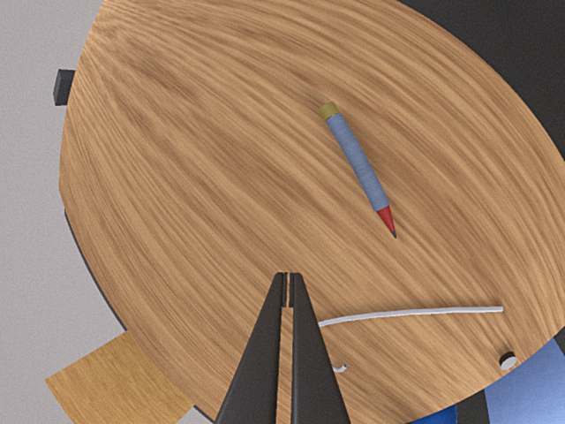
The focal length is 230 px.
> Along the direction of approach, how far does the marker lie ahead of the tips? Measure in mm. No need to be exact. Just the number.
96
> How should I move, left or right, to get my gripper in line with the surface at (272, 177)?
left
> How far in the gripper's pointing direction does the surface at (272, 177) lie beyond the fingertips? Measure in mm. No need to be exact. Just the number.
136
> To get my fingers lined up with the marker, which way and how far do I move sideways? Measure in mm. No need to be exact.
right: 57
